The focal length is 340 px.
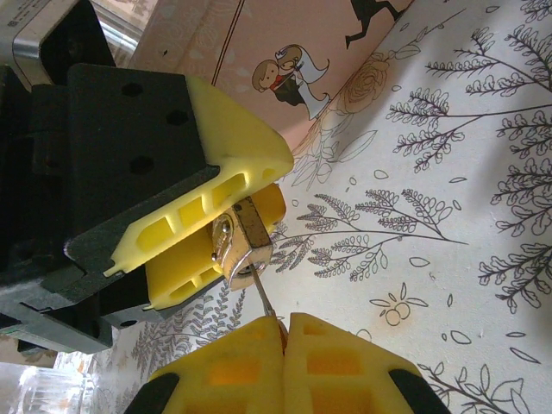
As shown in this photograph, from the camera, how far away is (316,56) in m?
0.151

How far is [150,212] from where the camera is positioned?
8.1 cm

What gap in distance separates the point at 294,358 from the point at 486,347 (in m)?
0.050

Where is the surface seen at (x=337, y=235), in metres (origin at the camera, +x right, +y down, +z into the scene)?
(0.023, 0.011, 0.133)

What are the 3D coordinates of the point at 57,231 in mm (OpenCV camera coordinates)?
(-53, 6, 81)

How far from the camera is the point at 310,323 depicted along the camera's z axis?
0.084 meters

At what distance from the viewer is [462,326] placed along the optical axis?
87 mm

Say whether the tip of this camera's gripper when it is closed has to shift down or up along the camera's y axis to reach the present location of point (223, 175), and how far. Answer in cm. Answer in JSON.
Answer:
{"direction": "up", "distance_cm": 4.4}

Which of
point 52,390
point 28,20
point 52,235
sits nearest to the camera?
point 52,235

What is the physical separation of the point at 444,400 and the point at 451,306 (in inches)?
0.93

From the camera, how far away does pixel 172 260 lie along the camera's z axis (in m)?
0.119

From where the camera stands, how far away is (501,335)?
0.080 meters

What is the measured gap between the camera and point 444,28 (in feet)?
0.405

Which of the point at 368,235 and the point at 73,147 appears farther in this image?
the point at 368,235

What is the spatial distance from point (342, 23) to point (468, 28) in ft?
0.165

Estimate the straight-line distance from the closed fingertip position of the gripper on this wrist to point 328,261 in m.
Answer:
0.045

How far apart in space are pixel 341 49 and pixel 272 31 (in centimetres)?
3.3

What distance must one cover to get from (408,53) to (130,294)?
0.139 metres

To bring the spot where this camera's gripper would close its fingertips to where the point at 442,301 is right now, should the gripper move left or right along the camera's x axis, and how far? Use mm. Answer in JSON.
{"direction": "right", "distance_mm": 45}

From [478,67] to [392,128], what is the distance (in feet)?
0.109

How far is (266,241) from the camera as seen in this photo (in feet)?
0.332

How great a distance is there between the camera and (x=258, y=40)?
0.141m

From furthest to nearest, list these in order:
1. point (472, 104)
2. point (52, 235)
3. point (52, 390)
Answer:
point (52, 390) → point (472, 104) → point (52, 235)

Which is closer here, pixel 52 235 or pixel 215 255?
pixel 52 235

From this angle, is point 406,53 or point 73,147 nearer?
point 73,147

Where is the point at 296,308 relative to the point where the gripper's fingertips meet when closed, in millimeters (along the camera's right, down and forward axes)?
(6, 6, 45)

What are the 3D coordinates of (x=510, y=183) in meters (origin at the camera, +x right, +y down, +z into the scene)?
(0.062, -0.006, 0.089)
